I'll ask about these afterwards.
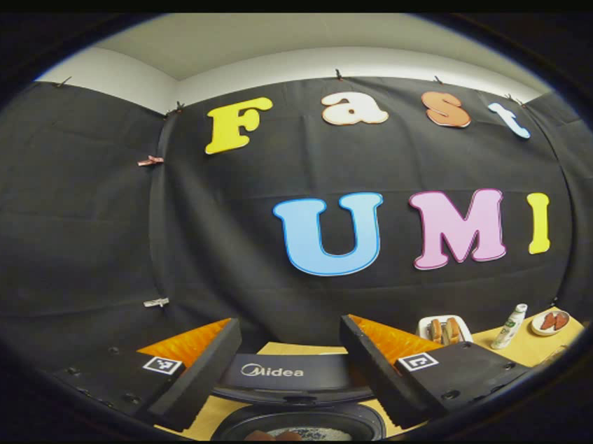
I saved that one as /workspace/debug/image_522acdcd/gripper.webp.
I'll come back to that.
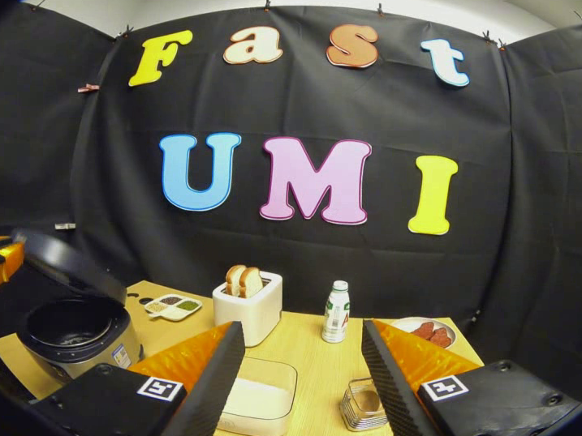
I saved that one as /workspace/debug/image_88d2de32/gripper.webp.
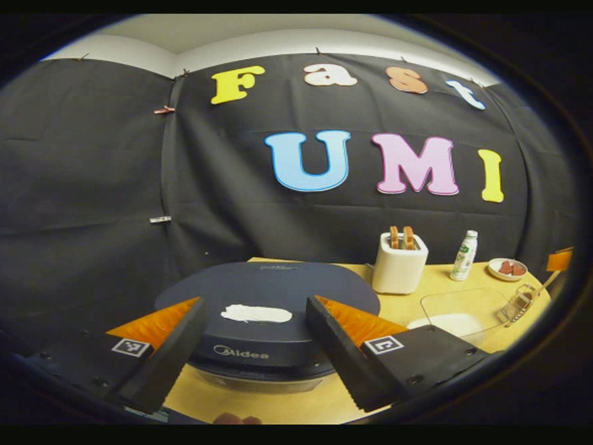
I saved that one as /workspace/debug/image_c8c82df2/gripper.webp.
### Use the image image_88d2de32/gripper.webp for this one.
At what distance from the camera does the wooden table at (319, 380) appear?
46.4 cm.

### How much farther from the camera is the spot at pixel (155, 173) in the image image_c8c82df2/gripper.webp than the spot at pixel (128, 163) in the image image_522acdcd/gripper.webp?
12.2 cm.

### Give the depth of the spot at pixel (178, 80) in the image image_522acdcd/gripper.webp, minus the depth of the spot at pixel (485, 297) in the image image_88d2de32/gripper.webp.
25.2 cm.

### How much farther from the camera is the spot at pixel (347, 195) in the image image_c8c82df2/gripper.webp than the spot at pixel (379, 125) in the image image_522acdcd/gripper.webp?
12.8 cm.

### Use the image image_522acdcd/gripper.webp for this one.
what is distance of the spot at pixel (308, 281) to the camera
69.5 cm.

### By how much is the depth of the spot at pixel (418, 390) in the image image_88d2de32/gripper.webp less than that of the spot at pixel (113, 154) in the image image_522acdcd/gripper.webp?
56.5 cm.

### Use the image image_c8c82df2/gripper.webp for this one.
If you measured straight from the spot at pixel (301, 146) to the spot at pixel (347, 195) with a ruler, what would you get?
28.2 cm.

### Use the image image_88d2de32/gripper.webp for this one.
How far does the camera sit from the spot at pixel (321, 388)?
43.4 cm.

